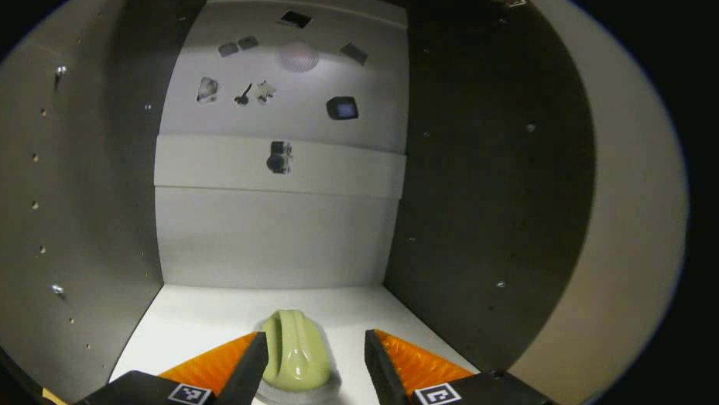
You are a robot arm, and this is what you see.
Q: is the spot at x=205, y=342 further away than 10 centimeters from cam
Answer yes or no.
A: Yes
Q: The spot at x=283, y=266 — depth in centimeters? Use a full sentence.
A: The spot at x=283, y=266 is at a depth of 33.2 centimeters.
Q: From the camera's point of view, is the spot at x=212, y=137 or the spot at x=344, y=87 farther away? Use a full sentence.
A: Looking at the spot at x=344, y=87 and the spot at x=212, y=137, the one further back is the spot at x=344, y=87.
